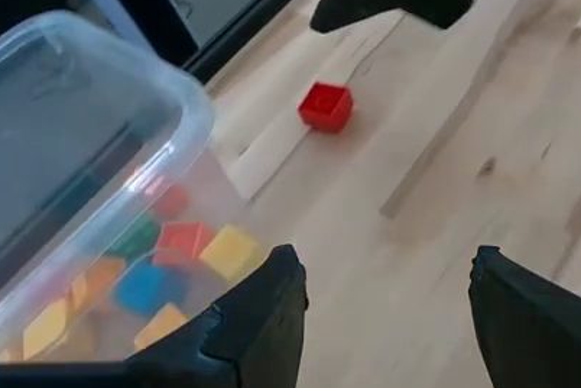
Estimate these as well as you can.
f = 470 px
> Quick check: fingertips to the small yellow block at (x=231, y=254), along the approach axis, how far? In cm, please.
17.0
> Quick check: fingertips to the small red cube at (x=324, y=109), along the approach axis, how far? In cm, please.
27.2
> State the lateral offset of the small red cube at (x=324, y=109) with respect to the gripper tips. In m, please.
left: 0.029
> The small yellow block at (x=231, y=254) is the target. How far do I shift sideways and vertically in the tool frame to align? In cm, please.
left: 8.4 and down: 8.8
